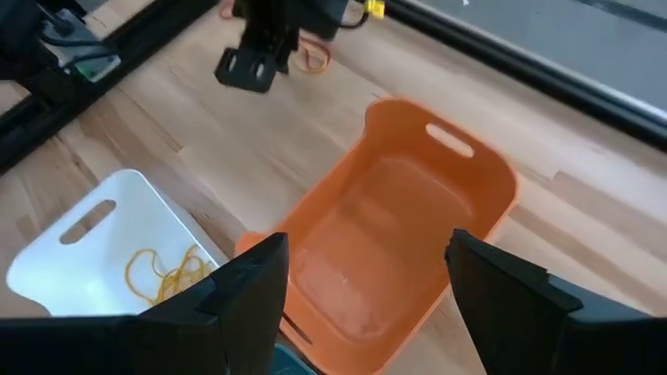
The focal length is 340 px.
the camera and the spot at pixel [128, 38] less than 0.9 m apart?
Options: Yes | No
Yes

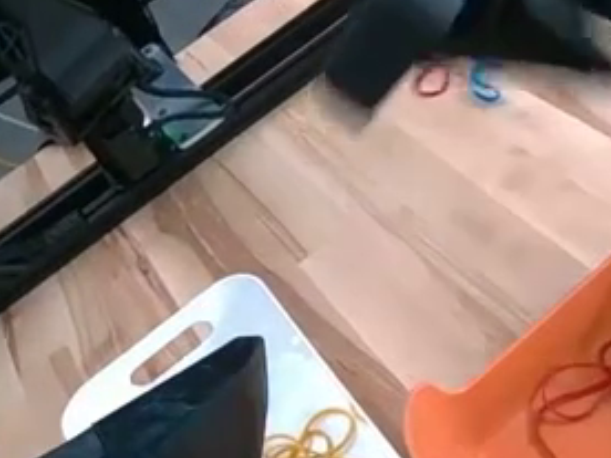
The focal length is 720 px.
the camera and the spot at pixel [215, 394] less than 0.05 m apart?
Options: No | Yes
No

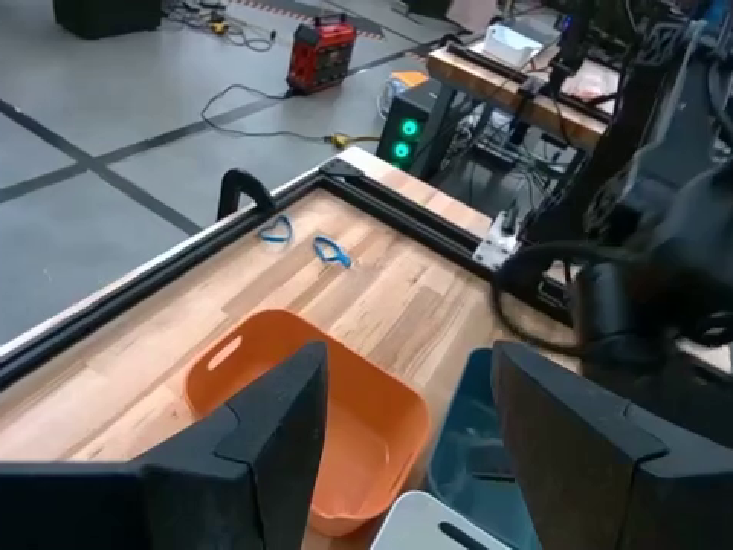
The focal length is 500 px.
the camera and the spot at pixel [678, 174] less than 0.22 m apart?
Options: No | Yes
No

